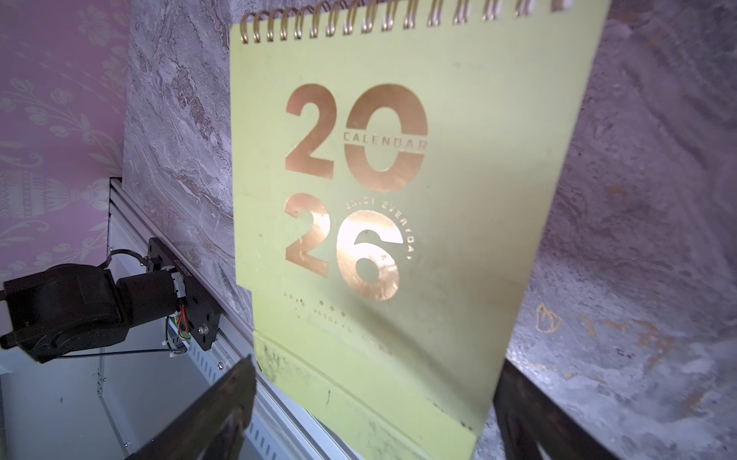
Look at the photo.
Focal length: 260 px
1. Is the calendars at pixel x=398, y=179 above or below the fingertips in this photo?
Above
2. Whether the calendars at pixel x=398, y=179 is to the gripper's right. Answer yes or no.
Yes
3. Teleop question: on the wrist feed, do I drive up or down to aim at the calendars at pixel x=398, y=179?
up
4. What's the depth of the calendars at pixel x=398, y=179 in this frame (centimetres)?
9.7
